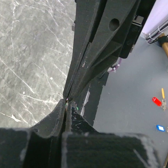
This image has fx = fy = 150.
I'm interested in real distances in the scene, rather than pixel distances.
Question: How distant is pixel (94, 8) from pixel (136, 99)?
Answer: 0.564 metres

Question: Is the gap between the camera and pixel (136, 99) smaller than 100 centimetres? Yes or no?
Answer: Yes

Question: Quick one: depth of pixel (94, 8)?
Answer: 0.121 metres

